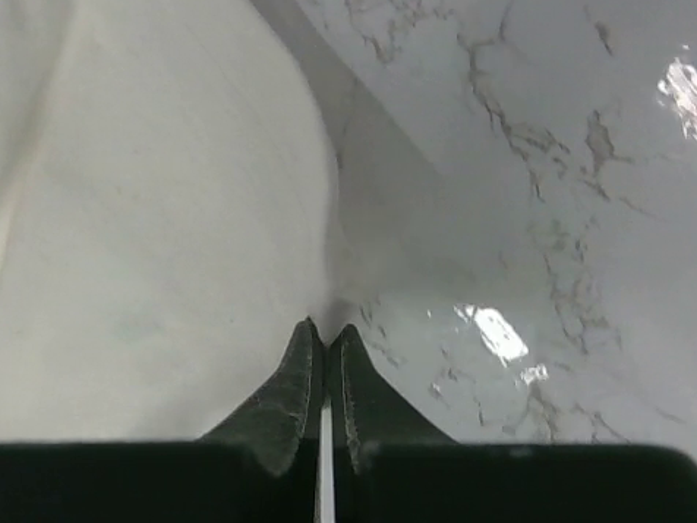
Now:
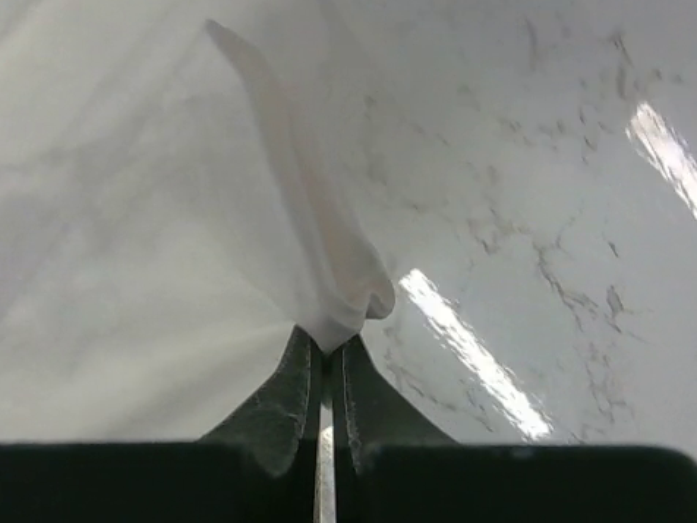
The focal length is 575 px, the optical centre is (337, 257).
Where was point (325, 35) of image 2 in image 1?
out of view
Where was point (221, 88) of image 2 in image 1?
out of view
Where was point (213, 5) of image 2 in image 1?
out of view
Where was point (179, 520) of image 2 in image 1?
on the gripper
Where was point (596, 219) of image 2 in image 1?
out of view
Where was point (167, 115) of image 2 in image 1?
out of view
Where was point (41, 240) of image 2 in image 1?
out of view
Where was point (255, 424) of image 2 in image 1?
on the gripper
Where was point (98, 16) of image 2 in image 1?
out of view
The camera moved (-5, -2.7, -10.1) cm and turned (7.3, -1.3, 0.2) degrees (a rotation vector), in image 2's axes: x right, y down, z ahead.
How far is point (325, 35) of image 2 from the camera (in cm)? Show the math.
Match in image 1: out of view, so can't triangulate
Estimated depth ≈ 24.2 cm
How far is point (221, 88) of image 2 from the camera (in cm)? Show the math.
Match in image 1: out of view, so can't triangulate
Estimated depth ≈ 26.6 cm
